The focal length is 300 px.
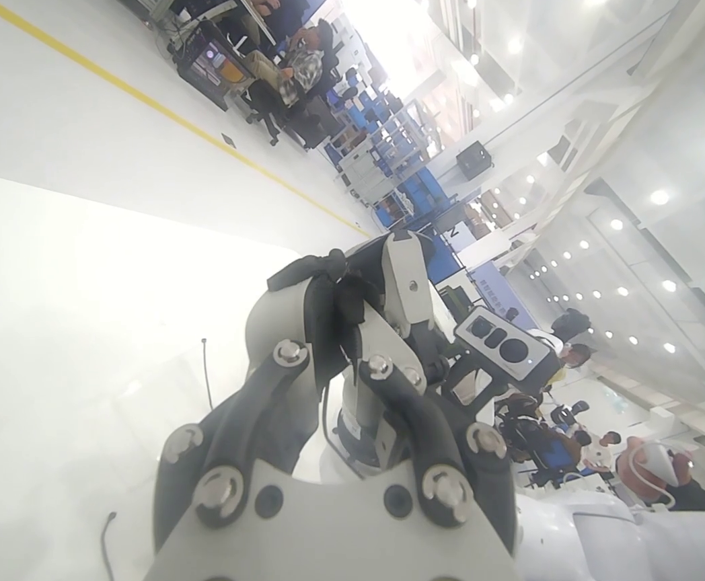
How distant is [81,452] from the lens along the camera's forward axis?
24.1 cm

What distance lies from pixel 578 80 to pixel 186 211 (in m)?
7.343

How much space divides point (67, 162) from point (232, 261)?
3.761ft

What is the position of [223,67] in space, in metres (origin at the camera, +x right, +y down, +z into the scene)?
(-1.099, -1.881, 2.470)

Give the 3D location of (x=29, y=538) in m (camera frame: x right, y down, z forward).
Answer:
(-0.220, 0.168, 0.196)

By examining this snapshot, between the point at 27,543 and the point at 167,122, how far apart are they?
7.477ft

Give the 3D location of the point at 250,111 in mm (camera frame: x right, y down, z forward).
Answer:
(-1148, -2004, 3288)

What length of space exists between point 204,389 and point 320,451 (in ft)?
0.694

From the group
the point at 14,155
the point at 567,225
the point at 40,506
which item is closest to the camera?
the point at 40,506

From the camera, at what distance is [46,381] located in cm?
24.6

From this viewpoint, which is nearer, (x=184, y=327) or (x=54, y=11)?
(x=184, y=327)

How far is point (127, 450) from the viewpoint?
26.8 centimetres

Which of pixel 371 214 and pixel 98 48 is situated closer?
pixel 98 48

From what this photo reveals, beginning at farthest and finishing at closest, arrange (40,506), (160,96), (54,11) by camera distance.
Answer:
(160,96)
(54,11)
(40,506)

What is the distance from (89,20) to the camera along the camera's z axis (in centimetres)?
171.7

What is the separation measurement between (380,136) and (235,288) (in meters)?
5.967

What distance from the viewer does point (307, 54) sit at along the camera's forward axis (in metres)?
3.044

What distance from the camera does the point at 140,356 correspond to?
324mm

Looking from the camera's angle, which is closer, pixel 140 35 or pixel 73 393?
pixel 73 393

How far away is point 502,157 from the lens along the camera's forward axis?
630.8 centimetres

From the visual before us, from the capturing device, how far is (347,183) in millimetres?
5774

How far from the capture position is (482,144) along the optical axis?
610.8 cm

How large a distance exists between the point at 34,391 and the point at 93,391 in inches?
1.60
